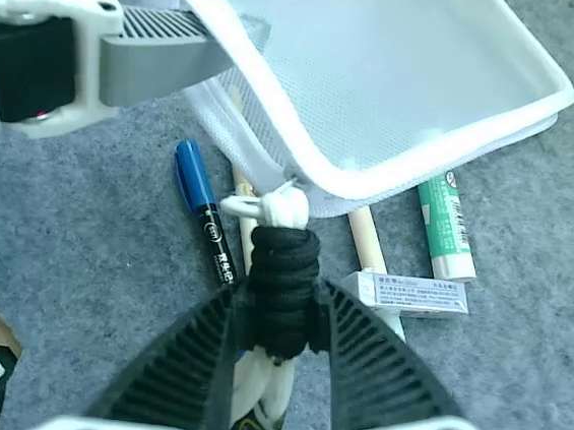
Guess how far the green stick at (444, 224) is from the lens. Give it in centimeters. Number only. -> 23
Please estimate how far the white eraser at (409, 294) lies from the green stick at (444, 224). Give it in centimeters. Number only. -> 4
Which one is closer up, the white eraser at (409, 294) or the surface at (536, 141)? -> white eraser at (409, 294)
